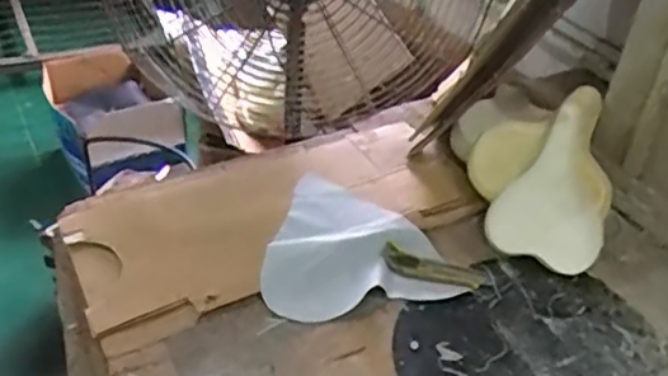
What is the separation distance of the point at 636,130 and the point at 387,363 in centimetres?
55.1

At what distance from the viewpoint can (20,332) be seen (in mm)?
1794

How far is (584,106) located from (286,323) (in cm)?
56.3

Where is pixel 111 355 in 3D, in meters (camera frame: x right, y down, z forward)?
(-0.279, 0.209, 0.891)

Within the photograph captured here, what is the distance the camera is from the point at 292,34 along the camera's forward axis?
53.16 inches

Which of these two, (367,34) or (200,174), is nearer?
(200,174)

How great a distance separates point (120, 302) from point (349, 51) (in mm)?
651

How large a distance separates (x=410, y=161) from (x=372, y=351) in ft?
1.30

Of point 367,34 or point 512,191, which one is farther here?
point 367,34

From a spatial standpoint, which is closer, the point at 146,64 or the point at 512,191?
the point at 512,191

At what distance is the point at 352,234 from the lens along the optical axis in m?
1.03

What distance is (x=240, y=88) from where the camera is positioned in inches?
67.87

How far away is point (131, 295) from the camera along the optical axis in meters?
0.98

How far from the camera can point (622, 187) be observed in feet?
3.68

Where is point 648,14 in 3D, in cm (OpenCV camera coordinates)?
(44.9, -24.8, 101.8)

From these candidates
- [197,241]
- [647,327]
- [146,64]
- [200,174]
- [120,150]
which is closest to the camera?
[647,327]

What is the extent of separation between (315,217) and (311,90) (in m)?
0.44

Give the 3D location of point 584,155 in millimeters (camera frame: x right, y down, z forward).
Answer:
(364, -47, 1034)

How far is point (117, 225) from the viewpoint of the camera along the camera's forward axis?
3.501 feet

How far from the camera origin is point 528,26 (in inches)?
42.56

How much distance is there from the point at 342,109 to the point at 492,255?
551 mm

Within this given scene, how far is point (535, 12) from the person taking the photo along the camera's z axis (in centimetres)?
107.0

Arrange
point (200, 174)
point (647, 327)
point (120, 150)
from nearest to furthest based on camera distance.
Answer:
point (647, 327) → point (200, 174) → point (120, 150)
